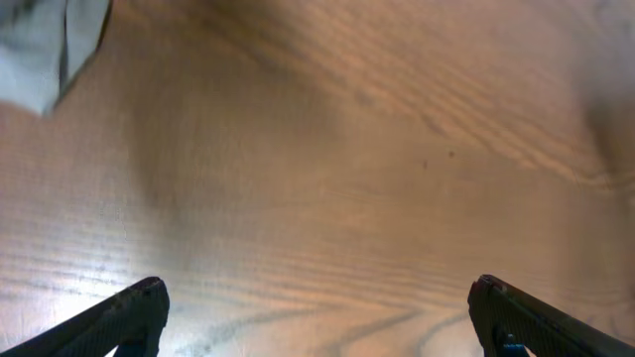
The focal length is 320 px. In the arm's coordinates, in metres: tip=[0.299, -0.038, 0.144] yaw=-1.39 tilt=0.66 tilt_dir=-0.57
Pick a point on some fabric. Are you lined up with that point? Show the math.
Fabric: pixel (50, 28)
Spot straight below the gripper: (217, 226)
Error right in the image ≈ -0.092 m
Error up in the image ≈ 0.113 m
Image right, in the arm's axes = (cos(yaw), sin(yaw)) = (cos(-1.39), sin(-1.39)) = (0.180, -0.984)
Image up, in the arm's axes = (-sin(yaw), cos(yaw)) = (0.984, 0.180)
Move = error right × image right + error up × image up = -0.092 × (0.180, -0.984) + 0.113 × (0.984, 0.180) = (0.095, 0.111) m
Target = tip + move = (0.299, -0.038) + (0.095, 0.111) = (0.394, 0.073) m
Length of the move = √(0.095² + 0.111²) = 0.146 m
Lined up (within 0.02 m)? 0.146 ≥ 0.02, so no
